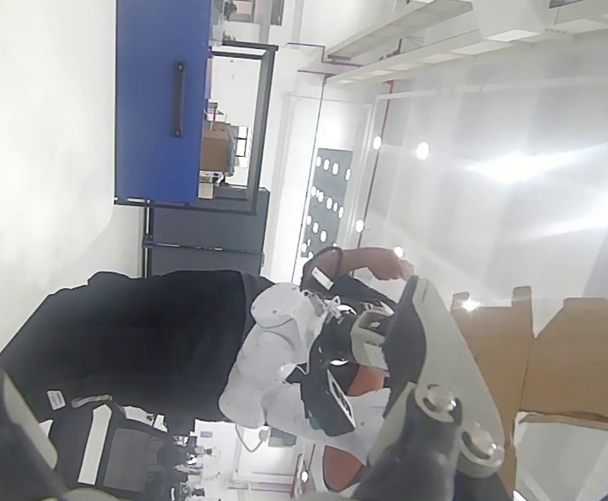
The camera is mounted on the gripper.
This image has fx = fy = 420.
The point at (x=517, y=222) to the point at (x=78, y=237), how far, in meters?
6.051 m
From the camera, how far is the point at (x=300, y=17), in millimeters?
6939 mm
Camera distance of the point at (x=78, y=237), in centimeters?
51.2 cm
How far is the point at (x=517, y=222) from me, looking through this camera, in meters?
5.799 m
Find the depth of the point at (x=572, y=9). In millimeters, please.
5294 mm
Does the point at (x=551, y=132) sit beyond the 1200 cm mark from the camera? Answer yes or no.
no
